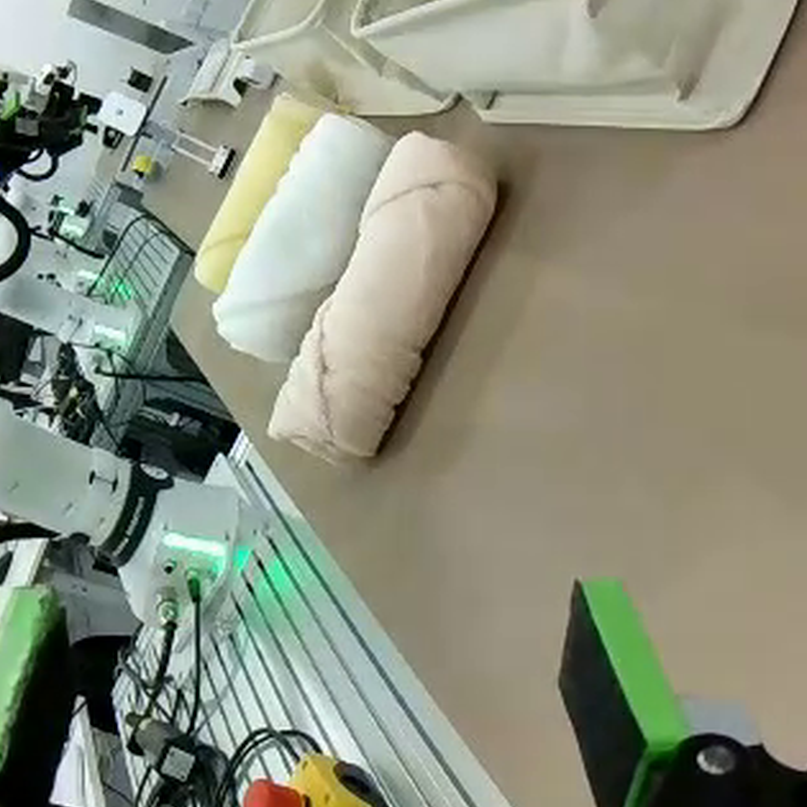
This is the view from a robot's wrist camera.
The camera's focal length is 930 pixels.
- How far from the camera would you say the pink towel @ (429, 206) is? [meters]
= 0.56
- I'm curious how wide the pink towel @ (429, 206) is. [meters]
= 0.07
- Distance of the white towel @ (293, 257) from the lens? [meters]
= 0.73
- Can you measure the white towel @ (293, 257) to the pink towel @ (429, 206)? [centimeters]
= 19
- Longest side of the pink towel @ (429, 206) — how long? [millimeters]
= 210
